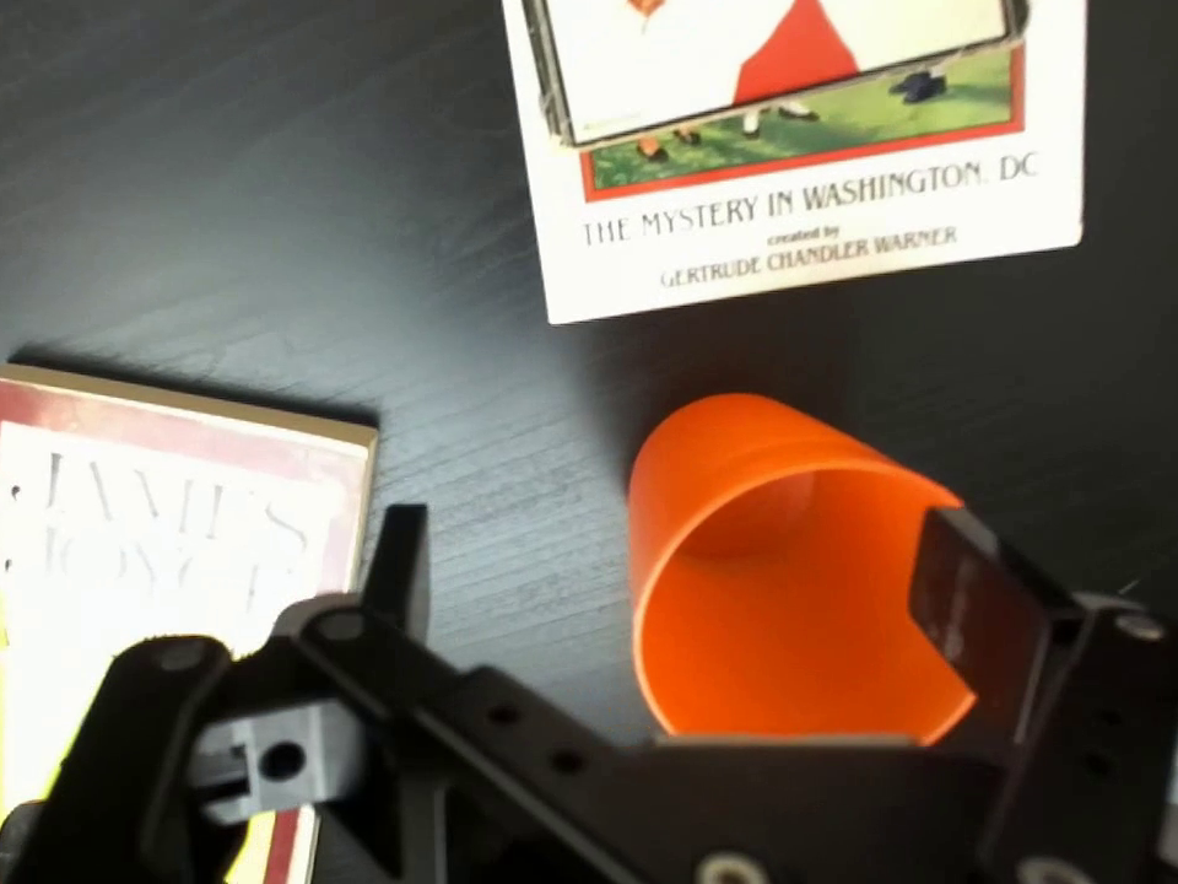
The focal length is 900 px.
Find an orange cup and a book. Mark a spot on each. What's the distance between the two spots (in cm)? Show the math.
Orange cup: pixel (784, 652), depth ≈ 22.9 cm
Book: pixel (904, 170), depth ≈ 23.6 cm
Gap in the image plane ≈ 12.9 cm
Depth gap = 23.6 - 22.9 = 0.7 cm
Straight-line distance = sqrt(gap in the image plane^2 + depth gap^2) = sqrt(12.9^2 + 0.7^2) = 12.9 cm
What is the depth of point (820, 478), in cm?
26.0
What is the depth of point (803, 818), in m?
0.085
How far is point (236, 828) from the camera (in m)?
0.109
